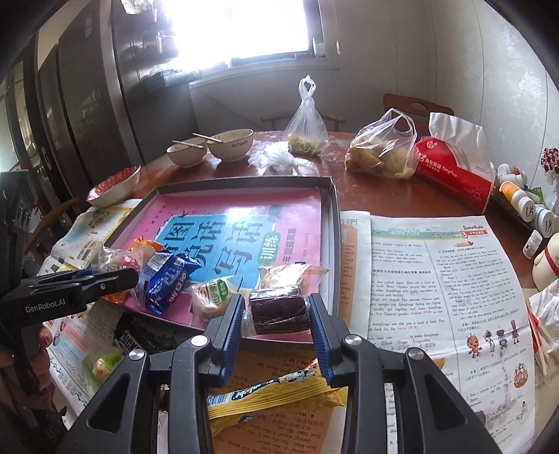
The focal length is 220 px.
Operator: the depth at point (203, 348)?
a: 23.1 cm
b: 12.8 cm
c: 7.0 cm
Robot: c
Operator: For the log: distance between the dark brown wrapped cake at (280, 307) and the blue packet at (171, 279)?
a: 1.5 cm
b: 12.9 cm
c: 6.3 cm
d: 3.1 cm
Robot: b
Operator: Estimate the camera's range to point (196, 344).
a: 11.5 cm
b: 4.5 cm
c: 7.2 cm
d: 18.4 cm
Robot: c
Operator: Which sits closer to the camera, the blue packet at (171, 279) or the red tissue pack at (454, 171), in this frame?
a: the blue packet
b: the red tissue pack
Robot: a
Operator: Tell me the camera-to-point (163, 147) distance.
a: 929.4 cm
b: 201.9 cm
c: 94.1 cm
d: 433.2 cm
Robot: c
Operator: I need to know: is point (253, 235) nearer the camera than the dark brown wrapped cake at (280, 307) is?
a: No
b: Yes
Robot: a
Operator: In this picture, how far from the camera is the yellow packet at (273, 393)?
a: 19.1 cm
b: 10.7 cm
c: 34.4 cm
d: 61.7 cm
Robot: b
